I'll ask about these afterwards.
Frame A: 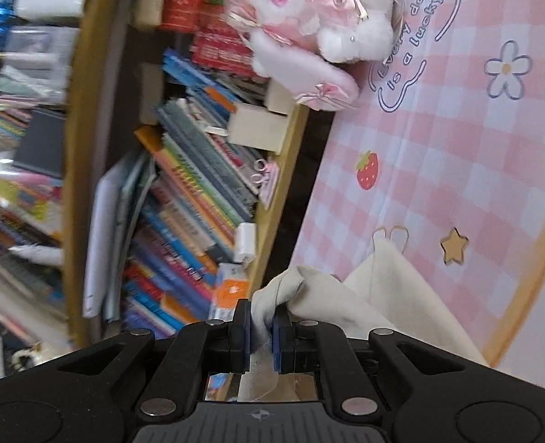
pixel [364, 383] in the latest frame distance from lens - 64 mm
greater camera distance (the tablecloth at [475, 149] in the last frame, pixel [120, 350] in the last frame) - The tablecloth at [475, 149] in the last frame
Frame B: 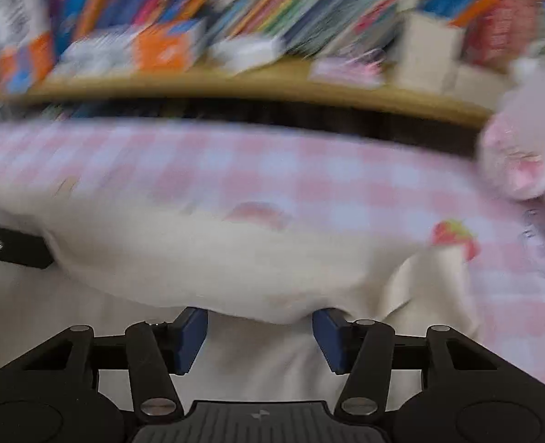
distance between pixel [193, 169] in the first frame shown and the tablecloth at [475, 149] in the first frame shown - 395 mm
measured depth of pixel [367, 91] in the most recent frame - 301 mm
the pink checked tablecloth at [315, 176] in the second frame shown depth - 265 mm
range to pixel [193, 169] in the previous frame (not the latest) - 500 mm
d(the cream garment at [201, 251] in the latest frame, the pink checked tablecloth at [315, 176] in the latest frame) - 134 mm
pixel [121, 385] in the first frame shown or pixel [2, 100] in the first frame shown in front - Pixel [121, 385] in the first frame shown
